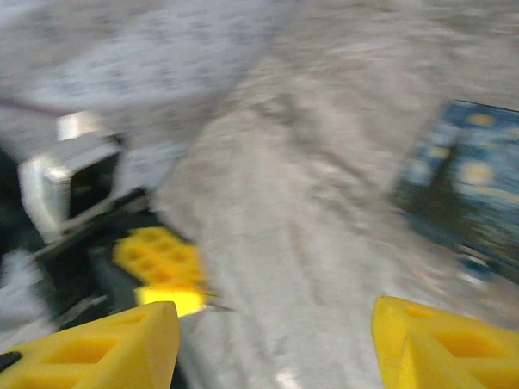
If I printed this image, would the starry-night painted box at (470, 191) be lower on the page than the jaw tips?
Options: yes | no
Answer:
no
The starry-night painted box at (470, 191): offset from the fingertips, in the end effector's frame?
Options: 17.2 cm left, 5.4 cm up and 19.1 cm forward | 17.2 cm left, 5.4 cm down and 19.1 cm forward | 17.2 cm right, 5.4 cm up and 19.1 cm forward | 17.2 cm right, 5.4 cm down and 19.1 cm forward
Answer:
17.2 cm right, 5.4 cm down and 19.1 cm forward
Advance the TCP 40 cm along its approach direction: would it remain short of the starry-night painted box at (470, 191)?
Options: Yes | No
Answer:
No
